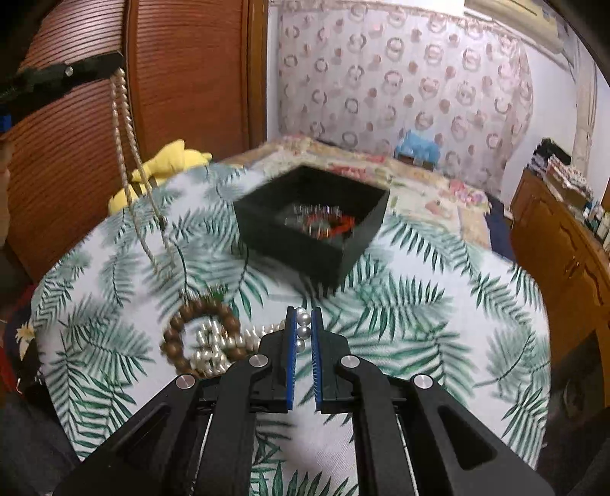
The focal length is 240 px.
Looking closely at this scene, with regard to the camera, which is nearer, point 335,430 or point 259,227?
point 335,430

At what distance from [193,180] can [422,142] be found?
189.9 centimetres

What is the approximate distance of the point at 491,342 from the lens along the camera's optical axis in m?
0.17

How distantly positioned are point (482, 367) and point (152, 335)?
311 millimetres

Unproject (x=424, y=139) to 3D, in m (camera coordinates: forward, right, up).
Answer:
(1.617, 1.016, 0.996)

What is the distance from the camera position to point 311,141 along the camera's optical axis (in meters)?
1.40

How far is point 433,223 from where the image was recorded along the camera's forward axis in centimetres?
83.1

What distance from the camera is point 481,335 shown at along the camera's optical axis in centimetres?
17.7

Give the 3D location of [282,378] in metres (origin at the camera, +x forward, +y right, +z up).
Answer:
(0.076, -0.007, -0.043)

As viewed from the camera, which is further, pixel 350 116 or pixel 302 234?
pixel 350 116

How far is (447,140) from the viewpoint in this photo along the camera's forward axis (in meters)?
1.51

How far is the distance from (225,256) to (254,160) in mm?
1000

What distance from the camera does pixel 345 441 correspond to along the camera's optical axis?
12.5cm

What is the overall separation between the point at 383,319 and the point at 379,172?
1137mm

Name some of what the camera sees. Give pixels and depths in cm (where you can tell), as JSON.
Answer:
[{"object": "black box", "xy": [311, 225]}, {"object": "yellow plush toy", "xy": [167, 168], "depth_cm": 62.2}, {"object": "leaf-print cloth", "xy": [438, 305], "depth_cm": 20.7}, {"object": "brown wooden bead bracelet", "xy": [201, 336]}]

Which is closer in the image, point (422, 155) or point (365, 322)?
point (365, 322)

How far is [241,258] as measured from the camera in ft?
0.83

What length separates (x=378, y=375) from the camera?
0.07m
